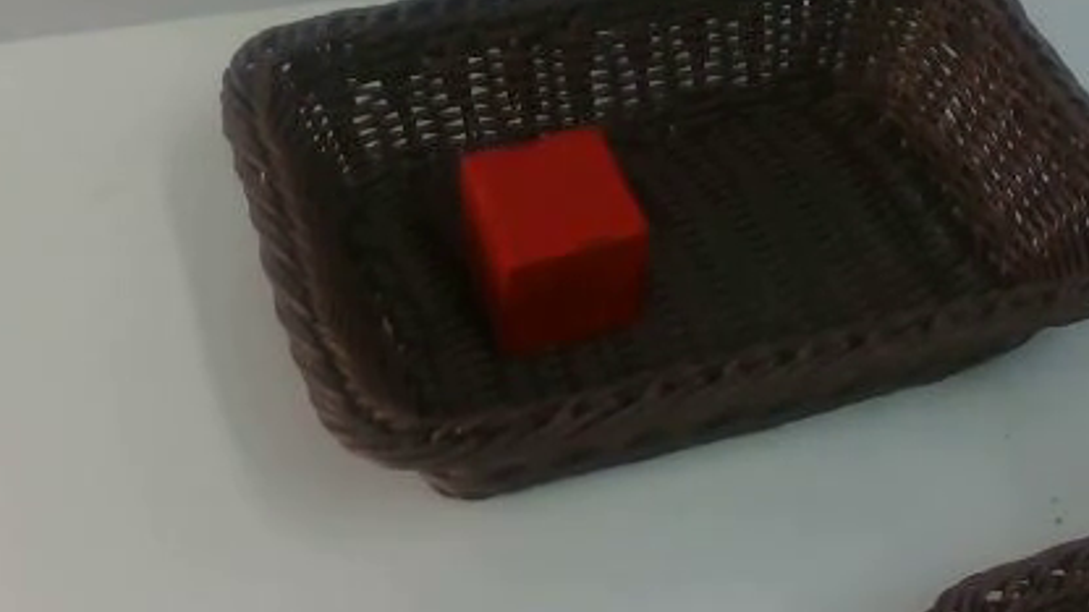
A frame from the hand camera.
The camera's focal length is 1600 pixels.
Depth to the red cube located at (553,236), please. Answer in a sentence.
From the lens, the red cube located at (553,236) is about 511 millimeters away.
How much is the width of the red cube located at (553,236)? Answer in a sentence.
From the image, the width of the red cube located at (553,236) is estimated at 56 millimeters.
